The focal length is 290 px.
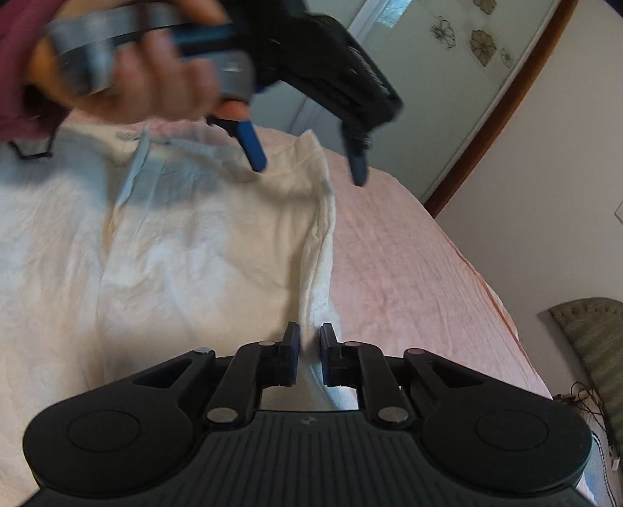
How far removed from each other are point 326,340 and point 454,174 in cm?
144.2

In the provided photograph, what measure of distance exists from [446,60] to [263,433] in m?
1.177

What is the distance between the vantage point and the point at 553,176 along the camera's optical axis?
0.902 metres

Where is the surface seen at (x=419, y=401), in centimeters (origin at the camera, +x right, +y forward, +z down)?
(2.9, 6.8, 3.7)

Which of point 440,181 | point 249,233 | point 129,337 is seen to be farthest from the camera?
point 440,181

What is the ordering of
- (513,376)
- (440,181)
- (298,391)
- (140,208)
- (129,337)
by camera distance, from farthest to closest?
(440,181) → (513,376) → (140,208) → (298,391) → (129,337)

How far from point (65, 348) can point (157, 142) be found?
0.202 meters

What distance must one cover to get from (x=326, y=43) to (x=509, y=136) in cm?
142.7

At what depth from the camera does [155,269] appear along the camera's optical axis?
144 mm

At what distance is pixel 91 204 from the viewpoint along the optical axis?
0.144 metres

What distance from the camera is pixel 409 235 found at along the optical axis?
0.342m

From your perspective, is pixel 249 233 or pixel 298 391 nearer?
pixel 298 391

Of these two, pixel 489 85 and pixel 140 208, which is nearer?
pixel 140 208

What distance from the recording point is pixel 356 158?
0.675 feet

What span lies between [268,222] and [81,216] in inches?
5.22

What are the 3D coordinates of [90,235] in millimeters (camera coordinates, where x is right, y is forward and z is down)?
(-125, 131, -15)

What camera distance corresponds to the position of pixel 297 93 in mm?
728

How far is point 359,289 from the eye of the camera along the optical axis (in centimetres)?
22.4

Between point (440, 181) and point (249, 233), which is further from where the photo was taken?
point (440, 181)

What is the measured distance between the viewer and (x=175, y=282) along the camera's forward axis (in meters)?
0.146

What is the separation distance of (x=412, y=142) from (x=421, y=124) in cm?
8.5

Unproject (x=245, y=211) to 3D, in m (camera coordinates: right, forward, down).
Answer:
(-0.049, 0.216, -0.039)

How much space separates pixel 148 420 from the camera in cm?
4.8
